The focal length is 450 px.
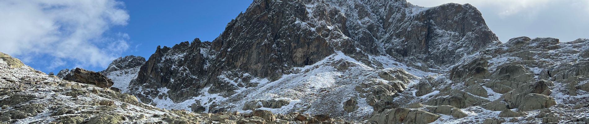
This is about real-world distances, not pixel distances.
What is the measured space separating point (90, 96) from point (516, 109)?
4602cm

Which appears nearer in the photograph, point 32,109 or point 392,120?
point 32,109

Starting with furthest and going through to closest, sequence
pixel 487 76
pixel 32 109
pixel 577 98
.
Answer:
pixel 487 76
pixel 577 98
pixel 32 109

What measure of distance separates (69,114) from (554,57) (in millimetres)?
75159

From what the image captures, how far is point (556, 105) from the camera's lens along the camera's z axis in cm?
5047

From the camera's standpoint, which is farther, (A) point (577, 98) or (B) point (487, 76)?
(B) point (487, 76)

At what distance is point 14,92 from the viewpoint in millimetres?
38688

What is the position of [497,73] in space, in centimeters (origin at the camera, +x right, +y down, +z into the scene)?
(3339, 192, 7338)

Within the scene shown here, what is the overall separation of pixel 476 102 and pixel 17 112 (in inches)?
2226

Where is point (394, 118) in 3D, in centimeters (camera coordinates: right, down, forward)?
(1251, 704, 5569)

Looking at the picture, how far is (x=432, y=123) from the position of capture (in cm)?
5053

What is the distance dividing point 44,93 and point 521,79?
2511 inches

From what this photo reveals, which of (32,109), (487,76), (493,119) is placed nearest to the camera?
(32,109)

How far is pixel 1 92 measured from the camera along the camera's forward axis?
38.2m

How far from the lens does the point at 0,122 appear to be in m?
30.7

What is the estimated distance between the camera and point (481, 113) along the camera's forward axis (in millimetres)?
52062

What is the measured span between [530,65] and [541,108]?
26852 mm

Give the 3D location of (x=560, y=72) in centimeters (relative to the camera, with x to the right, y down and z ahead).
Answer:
(3898, 152, 6512)

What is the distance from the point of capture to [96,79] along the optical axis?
179 feet

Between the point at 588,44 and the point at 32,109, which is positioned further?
the point at 588,44

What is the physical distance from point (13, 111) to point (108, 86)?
2329 centimetres

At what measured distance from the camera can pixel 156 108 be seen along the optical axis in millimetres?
43656

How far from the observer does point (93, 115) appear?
33.9m
